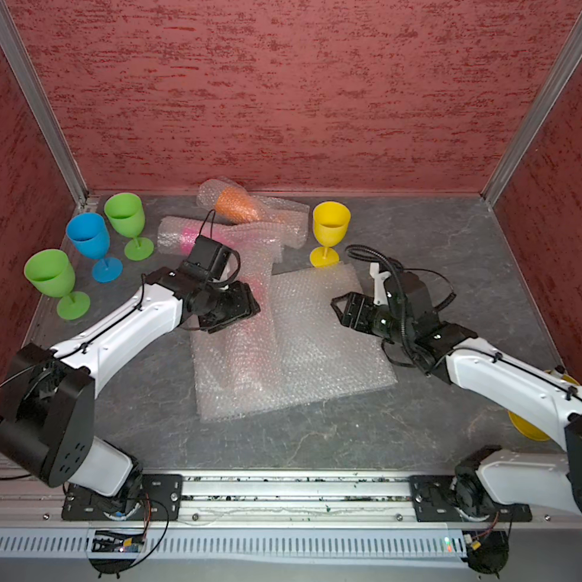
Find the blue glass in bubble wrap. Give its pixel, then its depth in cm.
(90, 232), 97.4 cm
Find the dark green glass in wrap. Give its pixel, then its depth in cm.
(125, 212), 102.8 cm
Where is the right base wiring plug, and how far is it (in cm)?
(483, 547), 72.2 cm
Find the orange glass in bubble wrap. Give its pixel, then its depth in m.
(226, 199), 1.110 m
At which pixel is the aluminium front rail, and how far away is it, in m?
(246, 497), 0.768 m
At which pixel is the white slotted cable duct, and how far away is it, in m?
(172, 543), 0.719 m
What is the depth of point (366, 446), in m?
0.816
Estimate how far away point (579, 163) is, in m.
0.926
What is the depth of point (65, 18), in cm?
88.2
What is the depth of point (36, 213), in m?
1.044
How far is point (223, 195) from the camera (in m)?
1.112
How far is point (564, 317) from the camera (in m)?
0.974
